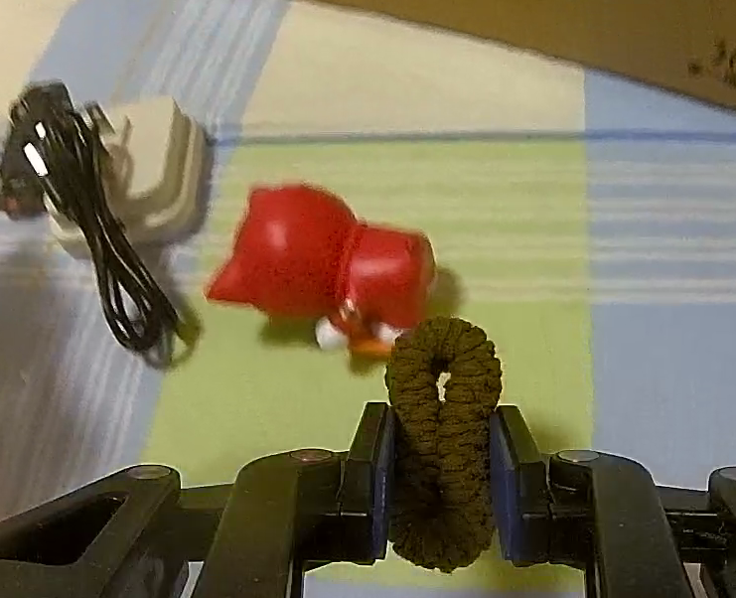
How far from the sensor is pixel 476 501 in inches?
5.12

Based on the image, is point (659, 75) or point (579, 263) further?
point (659, 75)

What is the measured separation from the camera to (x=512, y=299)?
24.8 centimetres

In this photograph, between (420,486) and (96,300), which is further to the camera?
(96,300)

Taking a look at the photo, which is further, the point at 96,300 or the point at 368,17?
the point at 368,17

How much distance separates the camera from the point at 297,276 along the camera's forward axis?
0.23 m

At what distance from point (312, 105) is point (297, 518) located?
25.2 cm

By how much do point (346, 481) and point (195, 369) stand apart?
6.54 inches

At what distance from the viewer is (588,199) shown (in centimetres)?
26.3

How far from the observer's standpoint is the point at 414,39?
0.32m

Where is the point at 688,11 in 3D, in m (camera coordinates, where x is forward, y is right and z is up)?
(0.240, 0.116, 0.105)

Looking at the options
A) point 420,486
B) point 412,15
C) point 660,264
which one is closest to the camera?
point 420,486

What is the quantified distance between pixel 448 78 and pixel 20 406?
0.22 metres

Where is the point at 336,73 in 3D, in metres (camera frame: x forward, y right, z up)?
(0.320, -0.015, 0.100)

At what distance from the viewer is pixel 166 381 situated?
256mm

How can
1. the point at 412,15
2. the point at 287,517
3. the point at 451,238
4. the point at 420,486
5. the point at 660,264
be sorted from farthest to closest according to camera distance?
1. the point at 412,15
2. the point at 451,238
3. the point at 660,264
4. the point at 420,486
5. the point at 287,517

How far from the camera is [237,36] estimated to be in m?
0.35

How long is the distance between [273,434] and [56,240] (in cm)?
13.9

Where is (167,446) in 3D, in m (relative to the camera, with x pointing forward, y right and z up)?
(0.242, -0.068, -0.050)

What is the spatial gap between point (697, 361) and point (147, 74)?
0.28 m

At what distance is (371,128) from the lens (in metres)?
0.30

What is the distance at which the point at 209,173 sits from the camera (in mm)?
303

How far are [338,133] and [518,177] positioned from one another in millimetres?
78
